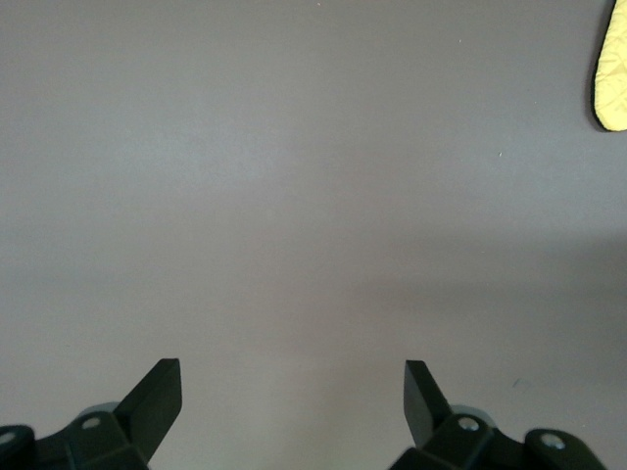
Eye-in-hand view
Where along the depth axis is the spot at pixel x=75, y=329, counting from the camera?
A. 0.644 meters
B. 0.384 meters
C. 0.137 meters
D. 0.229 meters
A
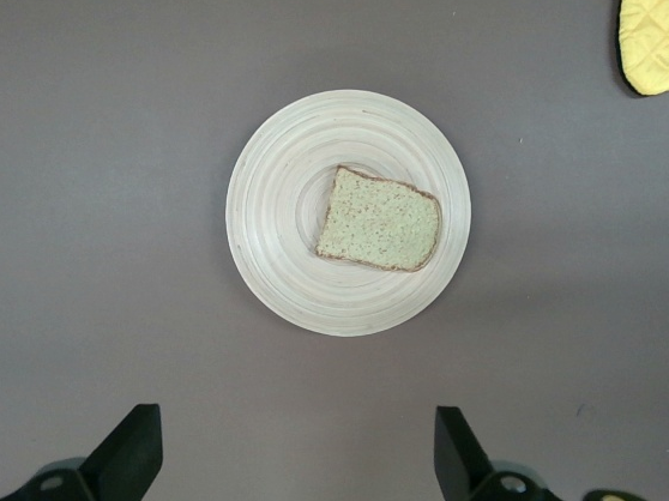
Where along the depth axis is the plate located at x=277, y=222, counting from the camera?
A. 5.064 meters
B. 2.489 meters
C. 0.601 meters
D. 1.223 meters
C
